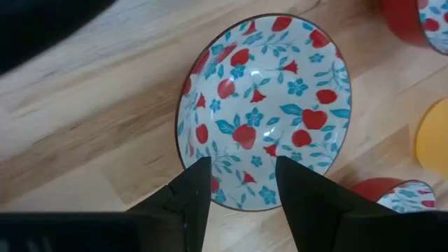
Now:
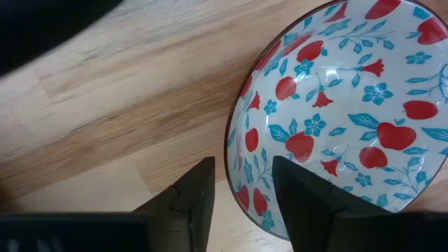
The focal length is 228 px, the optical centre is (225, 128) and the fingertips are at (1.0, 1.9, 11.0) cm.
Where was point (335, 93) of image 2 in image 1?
[267, 89]
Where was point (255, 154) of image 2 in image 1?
[207, 145]
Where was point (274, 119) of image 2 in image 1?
[220, 115]
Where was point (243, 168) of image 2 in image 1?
[195, 156]
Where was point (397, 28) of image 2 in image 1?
[296, 37]
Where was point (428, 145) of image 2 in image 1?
[335, 123]
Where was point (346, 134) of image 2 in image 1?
[280, 122]
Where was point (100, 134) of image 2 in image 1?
[63, 143]
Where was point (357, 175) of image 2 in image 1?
[291, 154]
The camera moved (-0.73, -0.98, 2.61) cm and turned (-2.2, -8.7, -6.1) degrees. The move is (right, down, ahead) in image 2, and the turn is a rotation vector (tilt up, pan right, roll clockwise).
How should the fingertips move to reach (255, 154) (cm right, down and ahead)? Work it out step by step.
Match in image 1: (207, 145)
Lens distortion: small
Corrected for the turn = (207, 145) rotated by (2.2, 8.7, 6.1) degrees = (240, 136)
Disparity in y = 136 - 154 = -18 px
Pixels from centre = 136 - 128 = 8 px
Depth = (focal length * move down - pixels from centre * move ahead) / disparity = (228 * (-0.98) - 8 * 2.61) / (-18) = (-223.44 - 20.88) / (-18) = -244.32 / (-18) = 13.6 cm
Right of the camera = (x - centre x) * depth / focal length = (255 - 225) * 13.6 / 228 = 1.8 cm
Down from the camera = (y - centre y) * depth / focal length = (154 - 128) * 13.6 / 228 = 1.6 cm
Offset = (right, down, depth) - fingertips = (1.8, 1.6, 13.6) - (1.0, 1.9, 11.0) = (0.8, -0.3, 2.6) cm
Between the fingers? no
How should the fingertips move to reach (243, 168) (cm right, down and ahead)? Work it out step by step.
Match in image 1: (195, 156)
Lens distortion: small
Corrected for the turn = (195, 156) rotated by (2.2, 8.7, 6.1) degrees = (227, 145)
Disparity in y = 145 - 168 = -23 px
Pixels from centre = 145 - 128 = 17 px
Depth = (focal length * move down - pixels from centre * move ahead) / disparity = (228 * (-0.98) - 17 * 2.61) / (-23) = (-223.44 - 44.37) / (-23) = -267.81 / (-23) = 11.6 cm
Right of the camera = (x - centre x) * depth / focal length = (243 - 225) * 11.6 / 228 = 0.9 cm
Down from the camera = (y - centre y) * depth / focal length = (168 - 128) * 11.6 / 228 = 2.0 cm
Offset = (right, down, depth) - fingertips = (0.9, 2.0, 11.6) - (1.0, 1.9, 11.0) = (-0.1, 0.1, 0.6) cm
Between the fingers? maybe
